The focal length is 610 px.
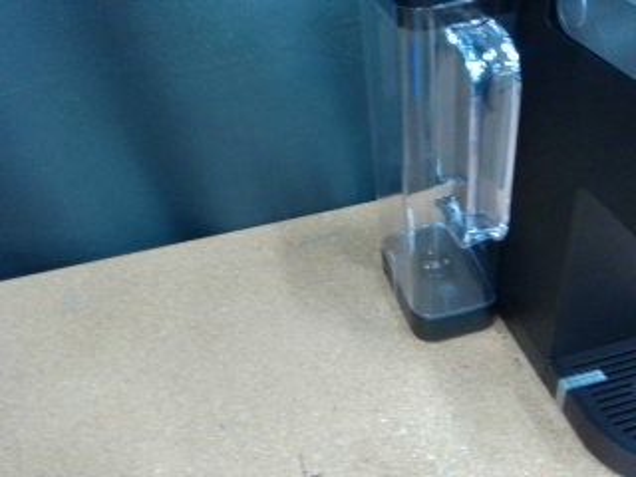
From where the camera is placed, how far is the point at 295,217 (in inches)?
27.03

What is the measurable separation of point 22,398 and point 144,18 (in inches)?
13.64

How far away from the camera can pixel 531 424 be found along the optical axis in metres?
0.458

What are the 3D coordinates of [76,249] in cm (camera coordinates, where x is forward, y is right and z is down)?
(66.4, -27.3, 1.2)

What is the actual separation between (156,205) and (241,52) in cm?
19.2

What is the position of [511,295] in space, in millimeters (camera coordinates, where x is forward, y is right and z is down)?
(496, 149, 46)

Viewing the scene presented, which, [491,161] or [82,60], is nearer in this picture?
[491,161]

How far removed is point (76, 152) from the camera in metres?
0.599

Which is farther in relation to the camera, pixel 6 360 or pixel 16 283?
pixel 16 283

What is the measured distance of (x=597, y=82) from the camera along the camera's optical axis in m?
0.315

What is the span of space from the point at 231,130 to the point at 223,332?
0.661 feet

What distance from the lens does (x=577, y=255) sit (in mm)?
397

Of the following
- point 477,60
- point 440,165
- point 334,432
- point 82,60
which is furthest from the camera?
point 82,60

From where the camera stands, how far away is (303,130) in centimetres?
62.4

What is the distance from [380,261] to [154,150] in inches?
9.97

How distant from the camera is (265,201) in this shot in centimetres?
66.7

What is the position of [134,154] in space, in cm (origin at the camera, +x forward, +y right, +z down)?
(61.1, -19.4, -8.4)

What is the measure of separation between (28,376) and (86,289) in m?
0.110

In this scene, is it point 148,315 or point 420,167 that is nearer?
point 420,167

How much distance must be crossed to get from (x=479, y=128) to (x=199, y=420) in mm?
319

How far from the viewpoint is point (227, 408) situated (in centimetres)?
49.9

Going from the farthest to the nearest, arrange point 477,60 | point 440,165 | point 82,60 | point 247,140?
point 247,140 > point 82,60 > point 440,165 > point 477,60

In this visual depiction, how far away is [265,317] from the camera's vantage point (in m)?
0.572
